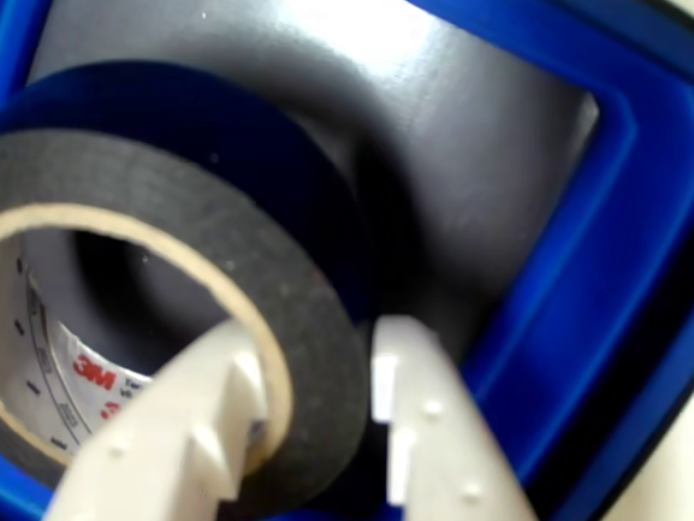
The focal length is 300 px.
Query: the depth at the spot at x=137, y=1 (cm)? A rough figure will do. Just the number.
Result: 13
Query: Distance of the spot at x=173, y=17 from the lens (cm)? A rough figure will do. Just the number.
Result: 14
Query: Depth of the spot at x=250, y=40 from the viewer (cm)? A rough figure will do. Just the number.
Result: 14
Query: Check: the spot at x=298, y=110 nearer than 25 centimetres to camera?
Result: yes
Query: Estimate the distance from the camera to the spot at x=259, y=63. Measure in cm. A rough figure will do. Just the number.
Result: 14
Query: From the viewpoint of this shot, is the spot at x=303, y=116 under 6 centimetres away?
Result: no
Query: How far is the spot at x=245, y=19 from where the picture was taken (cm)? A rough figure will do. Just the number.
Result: 14
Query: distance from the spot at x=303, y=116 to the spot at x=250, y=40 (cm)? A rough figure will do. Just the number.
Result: 4
